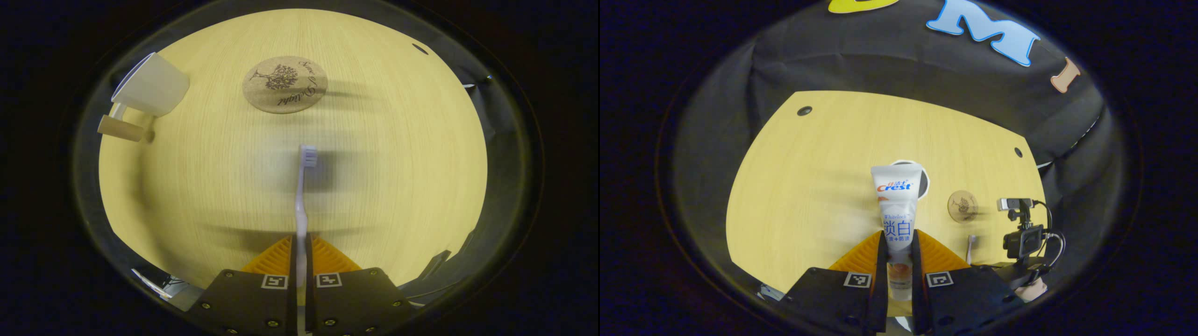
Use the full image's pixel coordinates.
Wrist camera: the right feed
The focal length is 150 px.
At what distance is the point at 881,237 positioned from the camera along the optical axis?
0.13 metres

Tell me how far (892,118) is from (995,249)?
59.7 cm

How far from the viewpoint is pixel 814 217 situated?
0.30m

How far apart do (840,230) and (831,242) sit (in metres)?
0.04

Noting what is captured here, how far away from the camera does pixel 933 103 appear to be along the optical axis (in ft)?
1.96

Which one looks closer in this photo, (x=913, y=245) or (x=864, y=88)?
(x=913, y=245)

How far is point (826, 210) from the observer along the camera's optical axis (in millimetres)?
311

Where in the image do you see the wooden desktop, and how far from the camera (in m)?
(824, 177), 0.352 m

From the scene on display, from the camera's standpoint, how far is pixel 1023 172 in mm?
490

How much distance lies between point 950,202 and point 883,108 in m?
0.44

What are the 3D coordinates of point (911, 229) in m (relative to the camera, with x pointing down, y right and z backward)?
(0.054, 0.010, -0.114)

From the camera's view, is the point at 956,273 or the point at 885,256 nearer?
the point at 956,273

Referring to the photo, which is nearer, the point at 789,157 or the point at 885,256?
the point at 885,256

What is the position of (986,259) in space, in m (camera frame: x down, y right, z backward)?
(0.286, 0.249, -0.300)

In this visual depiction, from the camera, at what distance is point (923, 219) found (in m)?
0.34

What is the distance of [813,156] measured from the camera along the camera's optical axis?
375 mm

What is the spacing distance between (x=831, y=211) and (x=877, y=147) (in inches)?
9.31

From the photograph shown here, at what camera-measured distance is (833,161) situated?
0.38 metres

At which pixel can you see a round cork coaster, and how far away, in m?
[963, 206], 0.369 m

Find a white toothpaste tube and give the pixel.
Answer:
(896,205)
